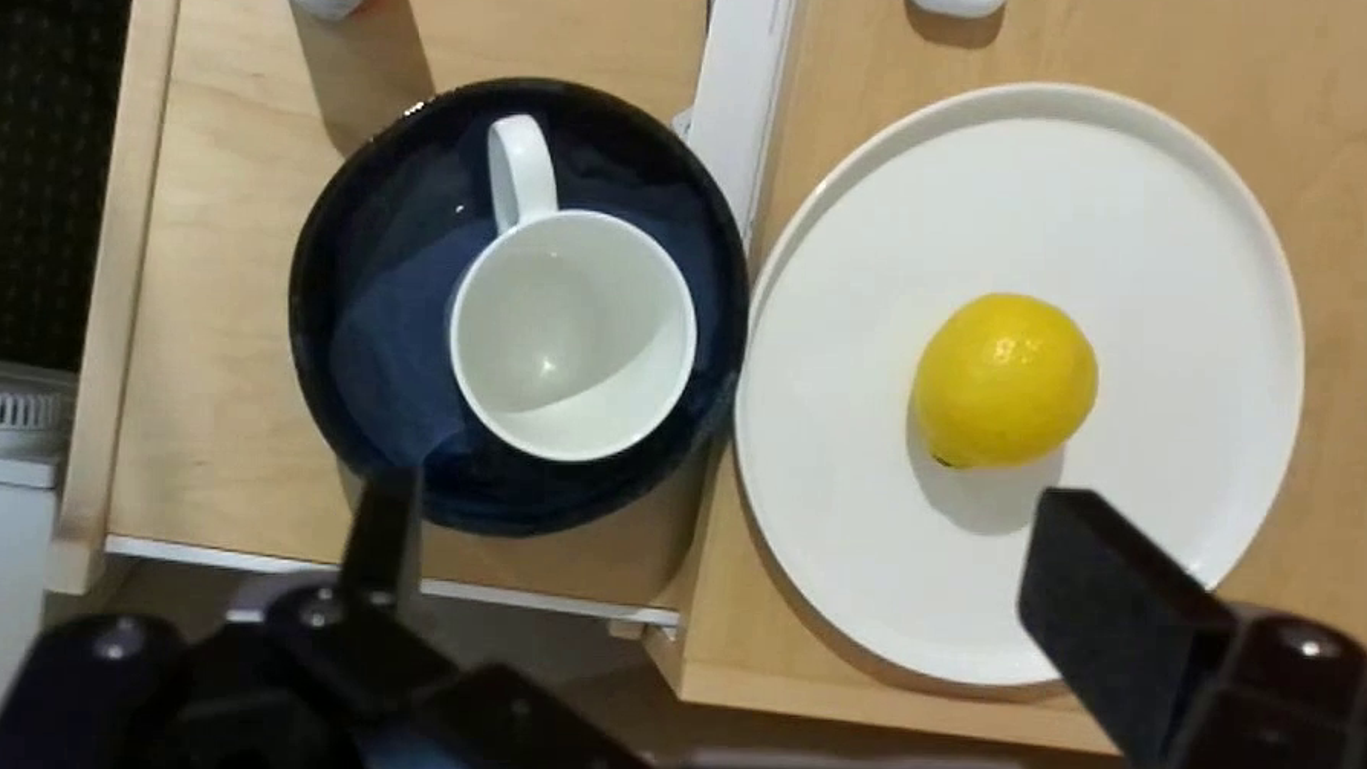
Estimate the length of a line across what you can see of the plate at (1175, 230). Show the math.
Actual span ≈ 25.9 cm
Edges: (759, 527), (1273, 227)
Apparent span = √((1273 − 759)² + (527 − 227)²) = 595 px
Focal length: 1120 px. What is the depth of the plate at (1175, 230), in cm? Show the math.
Distance from the camera = focal length × actual span / apparent span = 1120 × 25.9 / 595 = 48.8 cm
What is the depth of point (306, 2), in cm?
47.2
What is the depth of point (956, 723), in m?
0.52
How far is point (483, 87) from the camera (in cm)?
44.2
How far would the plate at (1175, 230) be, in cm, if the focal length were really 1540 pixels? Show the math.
Distance from the camera = focal length × actual span / apparent span = 1540 × 25.9 / 595 = 67.0 cm
